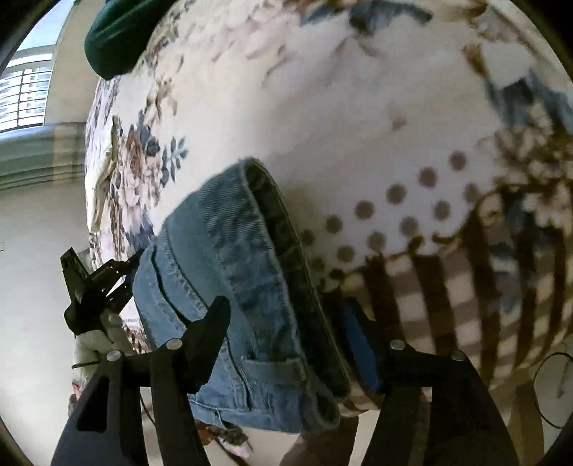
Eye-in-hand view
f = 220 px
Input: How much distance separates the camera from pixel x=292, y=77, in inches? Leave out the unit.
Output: 4.8
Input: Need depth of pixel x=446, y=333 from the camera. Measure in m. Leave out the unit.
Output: 0.092
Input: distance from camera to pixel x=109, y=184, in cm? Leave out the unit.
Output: 43.1
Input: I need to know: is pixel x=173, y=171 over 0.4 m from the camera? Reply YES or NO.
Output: NO
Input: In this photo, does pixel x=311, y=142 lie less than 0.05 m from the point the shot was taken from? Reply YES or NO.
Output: NO
